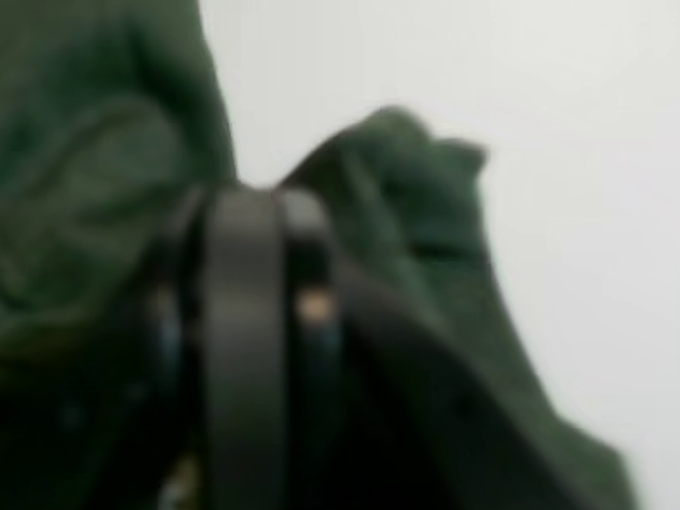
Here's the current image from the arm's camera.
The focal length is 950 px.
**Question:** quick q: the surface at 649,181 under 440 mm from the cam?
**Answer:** Yes

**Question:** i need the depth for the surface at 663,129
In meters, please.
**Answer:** 0.19 m

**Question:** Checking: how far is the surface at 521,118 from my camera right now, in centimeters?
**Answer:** 20 cm

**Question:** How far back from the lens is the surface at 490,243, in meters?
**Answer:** 0.19 m

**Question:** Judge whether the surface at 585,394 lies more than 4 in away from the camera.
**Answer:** Yes

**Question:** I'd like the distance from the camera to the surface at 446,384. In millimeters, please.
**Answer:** 86 mm

